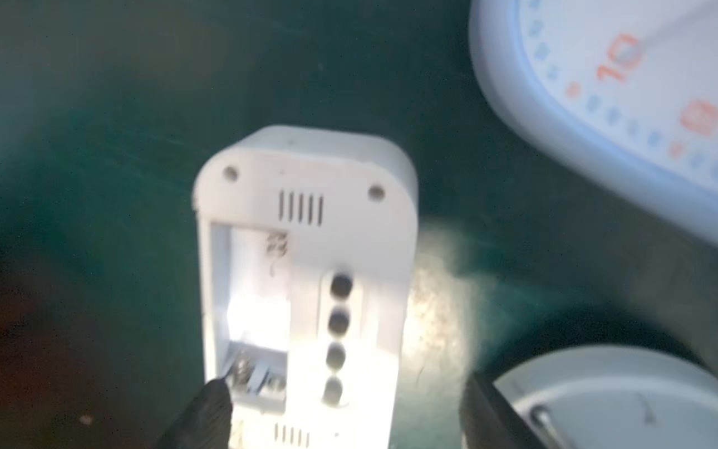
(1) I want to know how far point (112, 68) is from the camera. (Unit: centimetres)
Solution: 11.1cm
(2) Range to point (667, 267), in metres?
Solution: 0.110m
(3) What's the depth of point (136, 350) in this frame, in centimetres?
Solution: 14.5cm
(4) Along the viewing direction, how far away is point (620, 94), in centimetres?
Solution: 7.5cm
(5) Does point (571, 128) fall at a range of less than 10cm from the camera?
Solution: yes
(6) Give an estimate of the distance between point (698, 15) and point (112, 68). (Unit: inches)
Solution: 5.8in
